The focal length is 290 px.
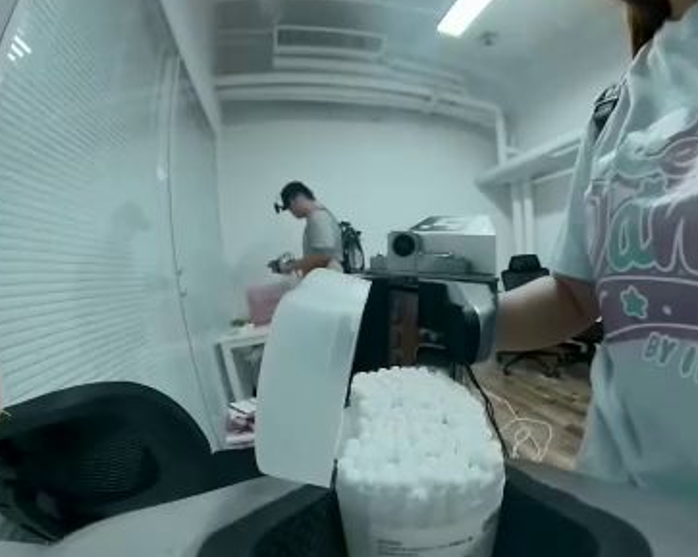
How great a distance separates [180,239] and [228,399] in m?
1.03

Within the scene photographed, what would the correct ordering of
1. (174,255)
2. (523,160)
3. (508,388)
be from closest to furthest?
(174,255) → (508,388) → (523,160)

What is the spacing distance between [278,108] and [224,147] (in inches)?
24.69

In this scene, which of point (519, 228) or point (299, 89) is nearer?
point (299, 89)

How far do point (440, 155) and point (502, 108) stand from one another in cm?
89.7

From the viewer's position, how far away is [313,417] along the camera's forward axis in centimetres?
6.9

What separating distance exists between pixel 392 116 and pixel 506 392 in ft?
9.56

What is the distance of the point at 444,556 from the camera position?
0.05m

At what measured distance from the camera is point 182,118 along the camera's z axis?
1581 millimetres

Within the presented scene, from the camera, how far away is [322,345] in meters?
0.07

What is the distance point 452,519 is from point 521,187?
11.711ft

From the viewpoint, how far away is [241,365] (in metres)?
1.98

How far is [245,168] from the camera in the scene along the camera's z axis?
2.59 m

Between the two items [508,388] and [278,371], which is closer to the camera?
[278,371]

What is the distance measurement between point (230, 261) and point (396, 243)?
250.7 centimetres

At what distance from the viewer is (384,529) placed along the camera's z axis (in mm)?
55

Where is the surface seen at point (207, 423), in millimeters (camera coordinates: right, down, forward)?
(-738, 694, 1328)

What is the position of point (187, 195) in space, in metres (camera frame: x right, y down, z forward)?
(-0.954, -0.498, 1.679)

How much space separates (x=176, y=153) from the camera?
1.50m

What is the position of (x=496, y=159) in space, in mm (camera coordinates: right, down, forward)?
(1765, -1556, 3247)

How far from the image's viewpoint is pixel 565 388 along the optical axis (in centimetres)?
172.0

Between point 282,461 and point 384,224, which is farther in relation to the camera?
point 384,224

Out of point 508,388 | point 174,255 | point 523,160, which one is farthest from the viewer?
point 523,160
